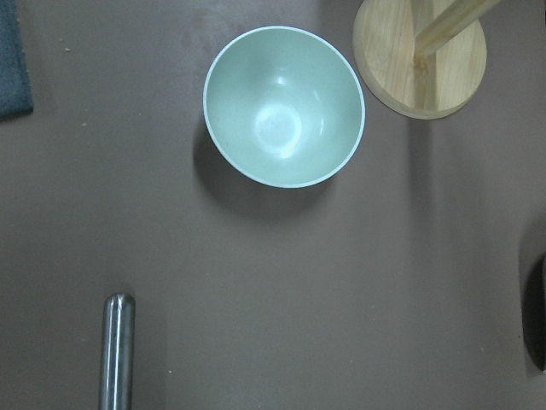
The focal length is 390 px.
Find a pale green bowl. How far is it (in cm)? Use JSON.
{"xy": [283, 98], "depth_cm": 36.4}
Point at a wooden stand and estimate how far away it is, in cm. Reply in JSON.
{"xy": [421, 51], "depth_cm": 39.4}
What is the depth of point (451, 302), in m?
0.390
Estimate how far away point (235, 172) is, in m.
0.359
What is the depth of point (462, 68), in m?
0.408
